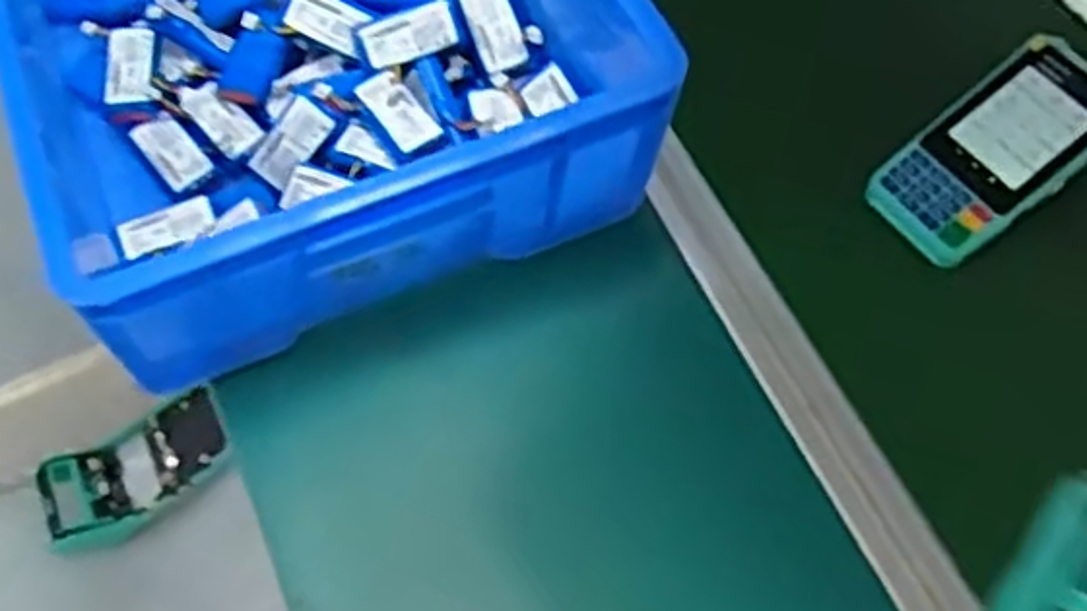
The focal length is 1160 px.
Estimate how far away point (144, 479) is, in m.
0.963
